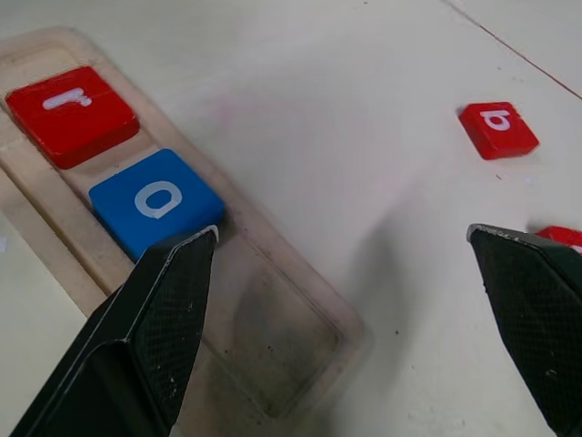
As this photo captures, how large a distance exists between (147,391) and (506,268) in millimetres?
81

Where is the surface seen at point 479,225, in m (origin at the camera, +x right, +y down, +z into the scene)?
(0.055, 0.002, 0.102)

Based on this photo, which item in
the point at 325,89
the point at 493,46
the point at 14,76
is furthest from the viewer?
the point at 493,46

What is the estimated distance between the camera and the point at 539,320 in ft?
0.24

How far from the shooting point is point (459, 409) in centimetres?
12.2

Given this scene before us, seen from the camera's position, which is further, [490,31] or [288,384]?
[490,31]

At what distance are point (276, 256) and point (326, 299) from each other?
0.077 ft

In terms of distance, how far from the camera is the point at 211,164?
0.14 metres

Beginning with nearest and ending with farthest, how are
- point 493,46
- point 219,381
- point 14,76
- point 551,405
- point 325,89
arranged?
point 551,405
point 219,381
point 14,76
point 325,89
point 493,46

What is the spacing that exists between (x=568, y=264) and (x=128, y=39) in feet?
0.60

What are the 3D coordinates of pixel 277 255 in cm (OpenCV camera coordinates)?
(-0.3, 1.3, 12.9)

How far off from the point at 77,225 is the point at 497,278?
0.12 m

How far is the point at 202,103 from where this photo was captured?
0.16 m

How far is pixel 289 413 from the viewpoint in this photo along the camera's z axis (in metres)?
0.11

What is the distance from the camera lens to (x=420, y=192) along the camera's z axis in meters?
0.16

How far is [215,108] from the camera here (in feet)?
0.52

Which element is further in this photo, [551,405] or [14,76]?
[14,76]

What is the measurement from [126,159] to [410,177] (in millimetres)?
121

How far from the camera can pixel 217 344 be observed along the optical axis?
0.11 meters

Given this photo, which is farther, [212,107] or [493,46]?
[493,46]

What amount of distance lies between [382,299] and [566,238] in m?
0.09

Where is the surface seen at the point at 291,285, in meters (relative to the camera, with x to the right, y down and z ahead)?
(0.001, 0.023, 0.125)

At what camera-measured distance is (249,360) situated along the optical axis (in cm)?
11.0
